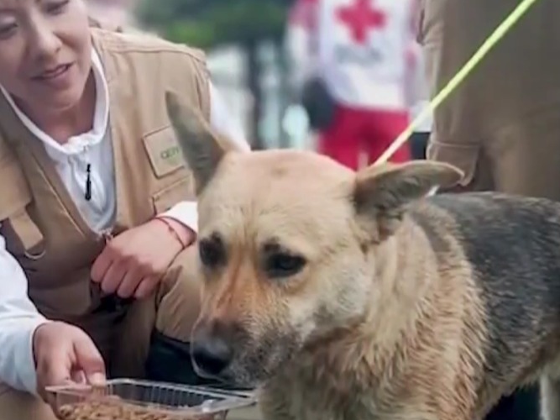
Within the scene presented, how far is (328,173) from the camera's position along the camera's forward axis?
1.65 m

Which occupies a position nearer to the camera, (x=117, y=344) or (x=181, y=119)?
(x=181, y=119)

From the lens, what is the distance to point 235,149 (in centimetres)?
176

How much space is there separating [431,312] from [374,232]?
0.63ft

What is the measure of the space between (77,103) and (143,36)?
275mm

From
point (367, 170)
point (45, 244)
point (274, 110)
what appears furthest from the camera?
point (274, 110)

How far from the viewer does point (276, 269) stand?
159cm

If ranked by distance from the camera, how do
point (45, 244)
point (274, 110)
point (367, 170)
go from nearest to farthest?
point (367, 170)
point (45, 244)
point (274, 110)

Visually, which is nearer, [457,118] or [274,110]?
[457,118]

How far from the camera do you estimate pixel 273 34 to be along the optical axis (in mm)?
6013

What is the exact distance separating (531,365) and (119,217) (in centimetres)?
68

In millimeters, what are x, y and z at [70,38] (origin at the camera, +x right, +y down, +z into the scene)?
(-323, -265, 1921)

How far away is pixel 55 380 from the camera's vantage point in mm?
1768

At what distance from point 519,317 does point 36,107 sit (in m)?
0.81

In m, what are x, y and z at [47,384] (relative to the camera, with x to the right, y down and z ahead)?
(-0.33, 0.25, 1.78)

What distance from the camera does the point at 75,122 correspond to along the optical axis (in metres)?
2.02

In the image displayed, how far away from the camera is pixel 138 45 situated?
6.93 ft

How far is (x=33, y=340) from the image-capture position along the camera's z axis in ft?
5.94

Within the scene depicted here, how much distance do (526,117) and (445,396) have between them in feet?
1.66

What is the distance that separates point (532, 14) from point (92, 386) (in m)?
0.88

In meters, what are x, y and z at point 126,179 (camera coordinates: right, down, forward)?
(-0.25, -0.05, 2.03)

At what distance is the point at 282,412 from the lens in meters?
1.78
